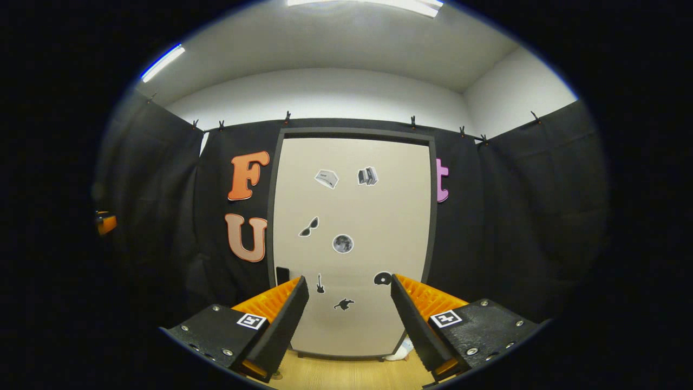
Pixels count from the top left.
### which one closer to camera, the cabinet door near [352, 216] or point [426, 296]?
point [426, 296]

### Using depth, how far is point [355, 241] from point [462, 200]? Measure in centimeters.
79.3

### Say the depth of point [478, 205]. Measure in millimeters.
801

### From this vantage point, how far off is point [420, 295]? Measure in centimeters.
9.7

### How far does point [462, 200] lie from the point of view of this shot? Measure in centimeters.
82.5

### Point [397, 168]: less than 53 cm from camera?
Yes

